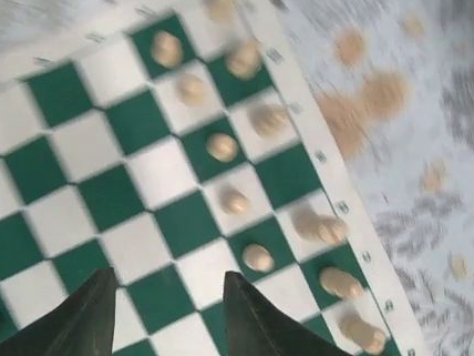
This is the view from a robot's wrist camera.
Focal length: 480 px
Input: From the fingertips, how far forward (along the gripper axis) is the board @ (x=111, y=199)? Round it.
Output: roughly 0.13 meters
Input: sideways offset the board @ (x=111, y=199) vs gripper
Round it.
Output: left 0.04 meters
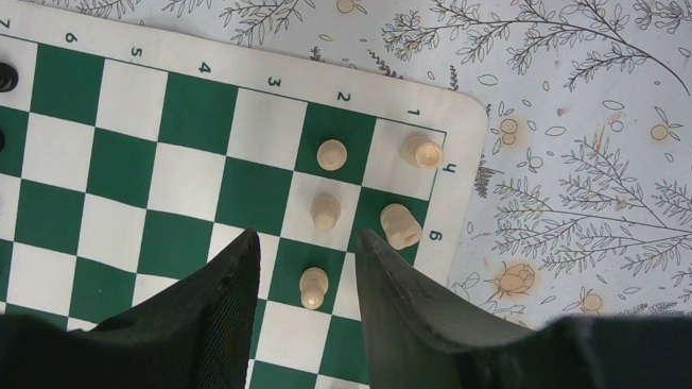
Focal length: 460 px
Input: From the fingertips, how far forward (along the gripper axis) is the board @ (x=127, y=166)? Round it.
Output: roughly 0.08 meters
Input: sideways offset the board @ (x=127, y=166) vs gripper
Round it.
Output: left 0.10 meters
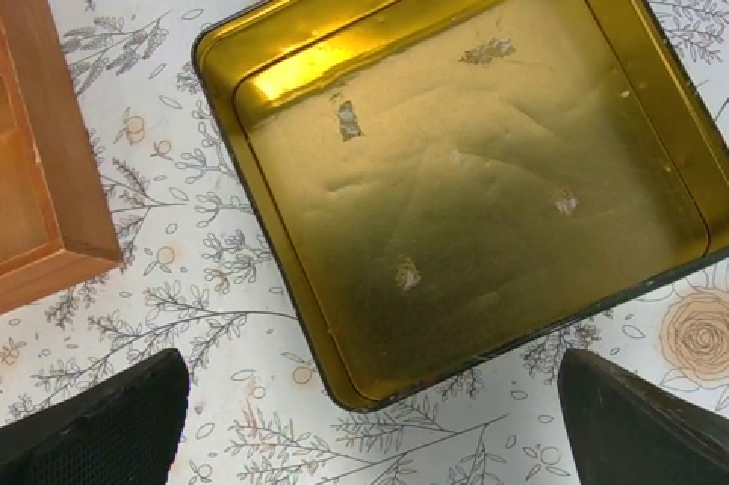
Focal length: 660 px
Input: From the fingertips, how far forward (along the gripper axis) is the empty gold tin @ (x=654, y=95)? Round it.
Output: roughly 0.15 meters
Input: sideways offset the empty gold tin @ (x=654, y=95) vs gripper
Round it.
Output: right 0.12 meters
